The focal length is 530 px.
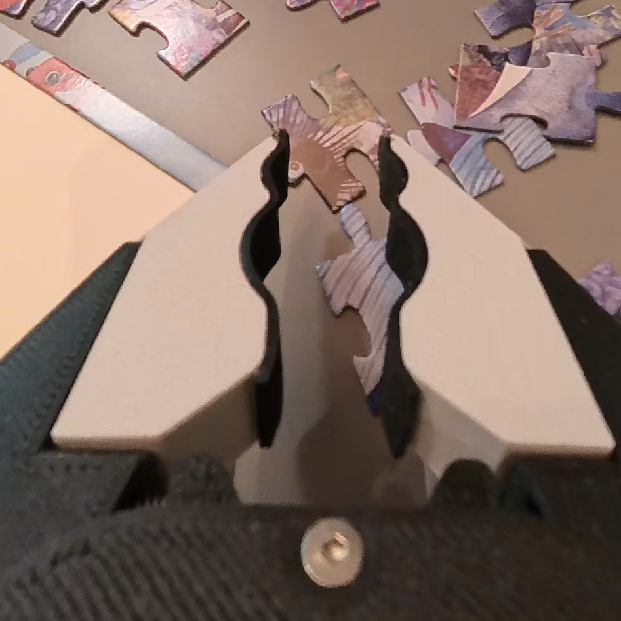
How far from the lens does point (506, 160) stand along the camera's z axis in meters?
0.168

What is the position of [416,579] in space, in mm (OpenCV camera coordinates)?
(10, 23, 55)

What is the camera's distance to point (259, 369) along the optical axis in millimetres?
76

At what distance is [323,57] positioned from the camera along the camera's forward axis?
0.181m

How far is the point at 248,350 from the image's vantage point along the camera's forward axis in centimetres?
7.8

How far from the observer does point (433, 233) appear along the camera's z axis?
95 millimetres

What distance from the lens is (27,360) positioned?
0.256 ft

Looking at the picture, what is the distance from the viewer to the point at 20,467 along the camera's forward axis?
2.67 inches

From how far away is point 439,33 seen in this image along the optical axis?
0.177m

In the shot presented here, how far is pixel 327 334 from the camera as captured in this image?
166 mm
